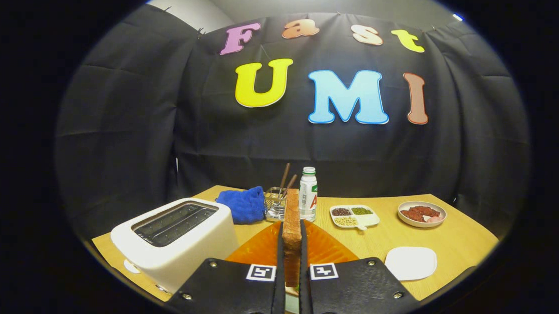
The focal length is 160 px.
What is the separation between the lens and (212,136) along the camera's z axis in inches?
33.88

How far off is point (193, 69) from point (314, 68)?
841 millimetres

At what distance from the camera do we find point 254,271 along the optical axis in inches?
2.42

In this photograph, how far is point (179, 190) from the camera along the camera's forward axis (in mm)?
1024

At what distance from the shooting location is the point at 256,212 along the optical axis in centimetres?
48.8

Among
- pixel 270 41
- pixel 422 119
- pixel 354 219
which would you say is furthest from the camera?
pixel 270 41

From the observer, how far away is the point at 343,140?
0.667m

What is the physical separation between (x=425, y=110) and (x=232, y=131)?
1.018 meters

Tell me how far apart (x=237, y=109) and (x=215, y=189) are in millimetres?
486

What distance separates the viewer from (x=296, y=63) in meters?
0.707

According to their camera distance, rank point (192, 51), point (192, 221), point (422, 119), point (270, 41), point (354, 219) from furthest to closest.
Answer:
point (192, 51), point (270, 41), point (422, 119), point (354, 219), point (192, 221)

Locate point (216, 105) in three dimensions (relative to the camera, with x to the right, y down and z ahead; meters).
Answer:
(-0.363, -0.333, 0.840)

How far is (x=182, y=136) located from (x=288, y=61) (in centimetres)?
82.1

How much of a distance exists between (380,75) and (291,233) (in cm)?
84.1

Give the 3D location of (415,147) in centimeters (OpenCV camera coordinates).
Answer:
(65.1, -5.3, 58.7)

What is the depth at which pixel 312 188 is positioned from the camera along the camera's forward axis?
1.539ft

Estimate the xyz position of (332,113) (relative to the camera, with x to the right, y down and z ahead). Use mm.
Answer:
(228, -222, 670)

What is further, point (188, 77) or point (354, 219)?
point (188, 77)

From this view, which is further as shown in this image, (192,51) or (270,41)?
(192,51)

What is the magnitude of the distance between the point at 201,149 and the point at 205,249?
2.709 ft

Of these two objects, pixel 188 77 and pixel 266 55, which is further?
pixel 188 77

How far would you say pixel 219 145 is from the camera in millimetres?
852

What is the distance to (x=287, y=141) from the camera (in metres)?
0.744
